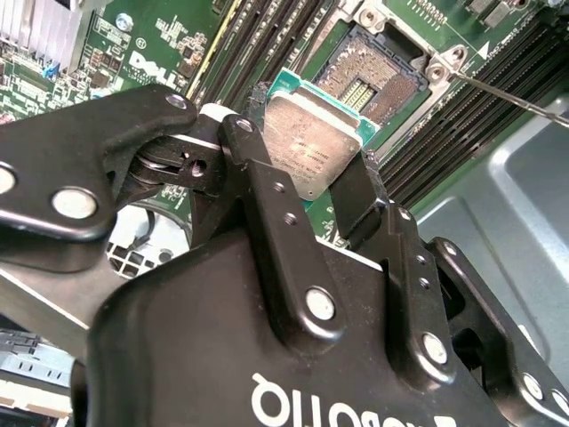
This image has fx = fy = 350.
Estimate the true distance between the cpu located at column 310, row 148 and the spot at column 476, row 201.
12.2 cm
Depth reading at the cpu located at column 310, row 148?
14.7 cm
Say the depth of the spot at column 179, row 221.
24.3 cm
